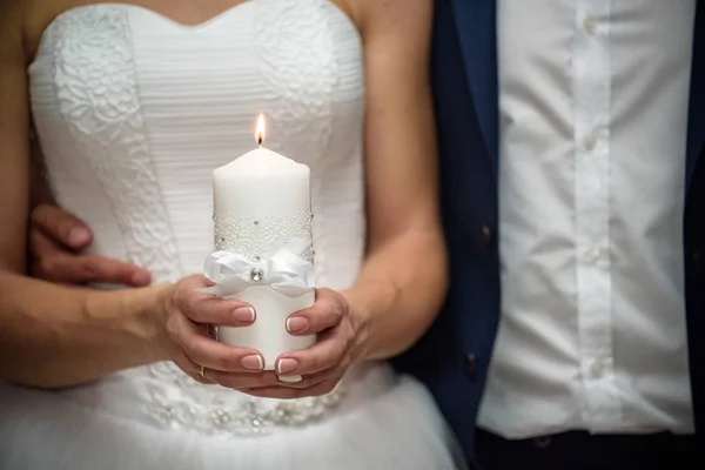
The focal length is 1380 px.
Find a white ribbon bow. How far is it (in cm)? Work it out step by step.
Pixel: (261, 272)
Endpoints: (206, 275), (313, 268)
Span in pixels = √((313 − 206)² + (275 − 268)²) = 107 px
Actual span ≈ 7.7 cm
Distance = focal length × actual span / span in pixels = 1380 × 7.7 / 107 = 99.3 cm
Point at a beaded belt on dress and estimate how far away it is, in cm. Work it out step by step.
Pixel: (229, 411)
Endpoints: (149, 400), (335, 407)
Span in pixels = √((335 − 149)² + (407 − 400)²) = 186 px
Actual span ≈ 16.4 cm
Distance = focal length × actual span / span in pixels = 1380 × 16.4 / 186 = 121.7 cm
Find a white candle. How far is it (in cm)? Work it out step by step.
Pixel: (262, 232)
Endpoints: (260, 116), (269, 368)
Span in pixels = √((269 − 260)² + (368 − 116)²) = 252 px
Actual span ≈ 18.1 cm
Distance = focal length × actual span / span in pixels = 1380 × 18.1 / 252 = 99.1 cm
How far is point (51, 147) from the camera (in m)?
1.245
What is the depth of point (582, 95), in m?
1.239
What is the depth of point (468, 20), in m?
1.240
